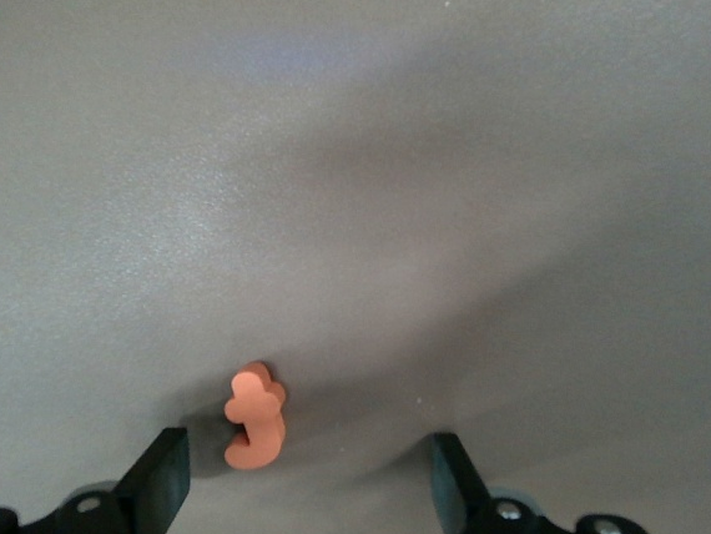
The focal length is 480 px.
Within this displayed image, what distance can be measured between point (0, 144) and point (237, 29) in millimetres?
78

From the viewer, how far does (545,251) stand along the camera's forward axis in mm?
135

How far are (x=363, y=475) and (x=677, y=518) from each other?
0.096 metres

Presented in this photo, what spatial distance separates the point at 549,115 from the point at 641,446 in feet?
0.330

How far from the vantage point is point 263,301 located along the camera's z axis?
0.142 meters

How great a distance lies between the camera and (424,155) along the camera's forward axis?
5.22 inches

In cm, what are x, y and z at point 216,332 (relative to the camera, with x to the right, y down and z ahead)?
(-4.2, 2.0, 14.5)

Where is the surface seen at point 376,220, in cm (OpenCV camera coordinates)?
(0.6, -1.3, 13.6)

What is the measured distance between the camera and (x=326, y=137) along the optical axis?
0.437ft

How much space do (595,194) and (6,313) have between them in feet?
0.585

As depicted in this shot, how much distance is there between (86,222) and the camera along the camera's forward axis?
141mm

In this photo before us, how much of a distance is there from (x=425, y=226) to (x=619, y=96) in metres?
0.060

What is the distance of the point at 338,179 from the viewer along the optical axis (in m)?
0.135

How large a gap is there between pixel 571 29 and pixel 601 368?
0.093 meters

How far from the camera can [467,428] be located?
0.146m

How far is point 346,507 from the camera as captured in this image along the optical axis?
0.152 m

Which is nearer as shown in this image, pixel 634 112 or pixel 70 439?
pixel 634 112

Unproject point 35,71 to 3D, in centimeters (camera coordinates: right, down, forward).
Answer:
(-9.1, -5.5, 13.4)

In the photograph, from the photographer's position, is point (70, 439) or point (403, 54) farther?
point (70, 439)

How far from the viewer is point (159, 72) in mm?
133

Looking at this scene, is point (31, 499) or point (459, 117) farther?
point (31, 499)
